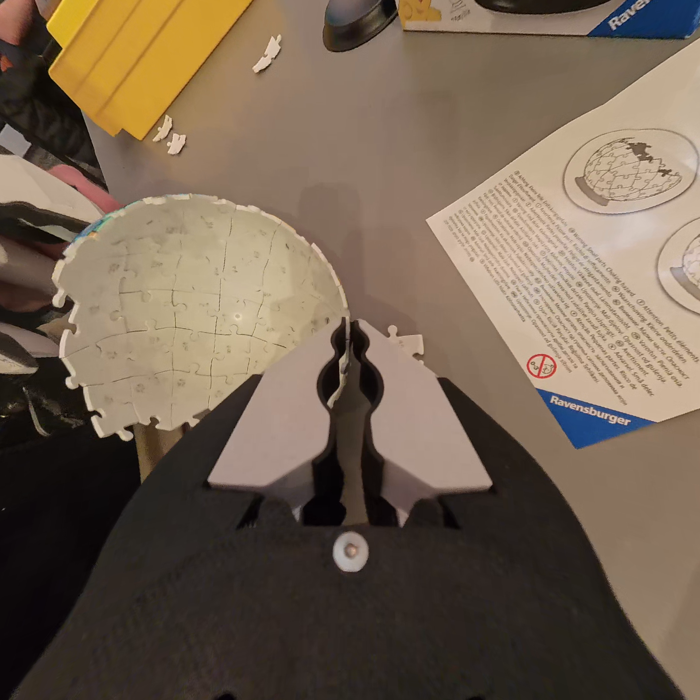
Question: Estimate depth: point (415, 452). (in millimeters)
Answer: 71 millimeters, roughly.

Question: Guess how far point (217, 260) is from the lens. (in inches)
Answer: 6.2 inches from the camera.

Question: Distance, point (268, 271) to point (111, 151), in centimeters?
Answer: ~54.3 centimeters

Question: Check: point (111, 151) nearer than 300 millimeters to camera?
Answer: No

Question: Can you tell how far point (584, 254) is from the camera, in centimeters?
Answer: I'd estimate 14.4 centimeters.

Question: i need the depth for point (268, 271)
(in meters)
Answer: I'd estimate 0.161 meters.

